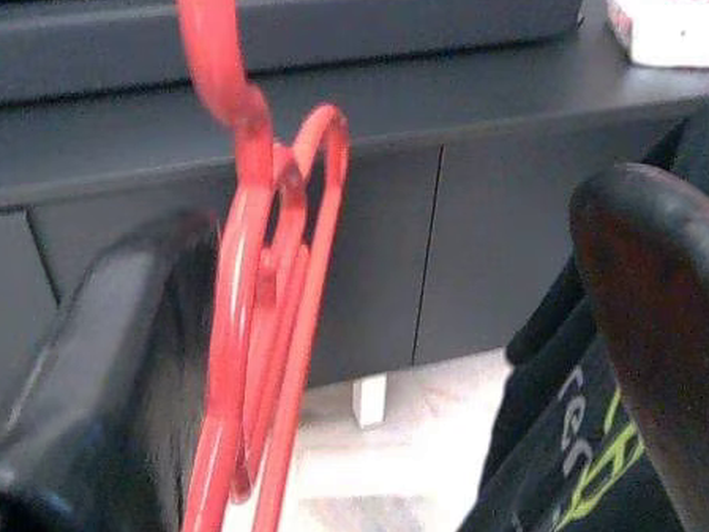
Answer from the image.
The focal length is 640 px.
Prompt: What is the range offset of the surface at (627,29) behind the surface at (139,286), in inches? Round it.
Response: 27

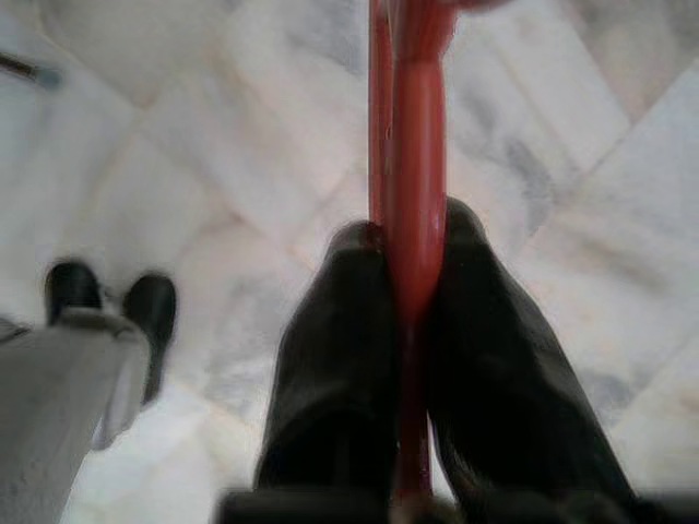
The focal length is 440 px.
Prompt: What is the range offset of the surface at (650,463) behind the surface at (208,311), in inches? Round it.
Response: 7

